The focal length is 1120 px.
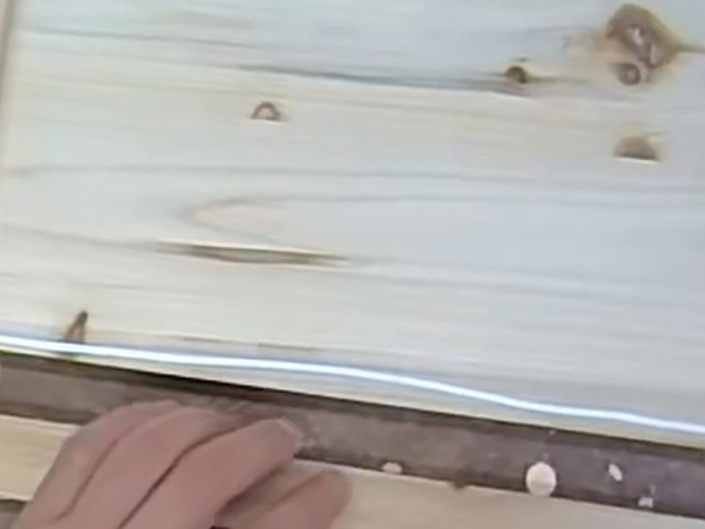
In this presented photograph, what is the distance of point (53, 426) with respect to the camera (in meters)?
0.414

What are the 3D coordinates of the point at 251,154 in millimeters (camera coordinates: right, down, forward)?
(-38, -42, 421)

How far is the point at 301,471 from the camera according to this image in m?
0.404

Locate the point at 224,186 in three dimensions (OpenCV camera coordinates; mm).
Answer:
(-48, -30, 420)

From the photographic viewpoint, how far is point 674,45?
0.432 metres

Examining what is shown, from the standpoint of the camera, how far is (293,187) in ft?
1.382

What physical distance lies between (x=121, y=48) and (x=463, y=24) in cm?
13.0

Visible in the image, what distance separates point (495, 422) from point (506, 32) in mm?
150

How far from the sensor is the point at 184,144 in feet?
1.373

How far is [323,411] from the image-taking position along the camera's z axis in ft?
1.396

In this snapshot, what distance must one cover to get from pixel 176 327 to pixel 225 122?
7.8 centimetres

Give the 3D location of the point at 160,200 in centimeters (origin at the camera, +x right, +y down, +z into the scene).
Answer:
(-7.1, -2.4, 41.7)

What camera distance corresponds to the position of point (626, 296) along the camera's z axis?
1.405 feet

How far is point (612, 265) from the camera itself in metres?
0.427

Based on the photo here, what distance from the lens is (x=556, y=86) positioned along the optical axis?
42.8cm

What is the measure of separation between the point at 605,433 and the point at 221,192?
172 millimetres
